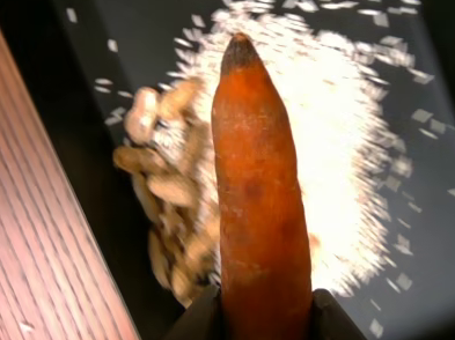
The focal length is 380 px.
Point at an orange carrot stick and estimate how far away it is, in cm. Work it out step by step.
Position in the image: (264, 245)
Edges: (220, 209), (303, 204)
Apparent size = √((303 − 220)² + (209 − 204)²) = 83 px
Physical size ≈ 1.9 cm
Depth = focal length × physical size / apparent size = 380 × 1.9 / 83 = 8.7 cm
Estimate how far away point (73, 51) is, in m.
0.186
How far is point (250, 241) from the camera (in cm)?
8.0
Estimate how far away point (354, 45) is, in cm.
18.7
